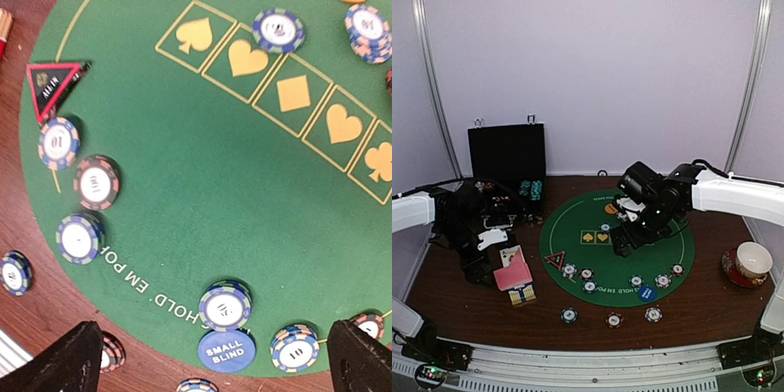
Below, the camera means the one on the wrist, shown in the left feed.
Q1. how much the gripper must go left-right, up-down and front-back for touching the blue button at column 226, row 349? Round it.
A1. About 1cm right, 12cm down and 8cm forward.

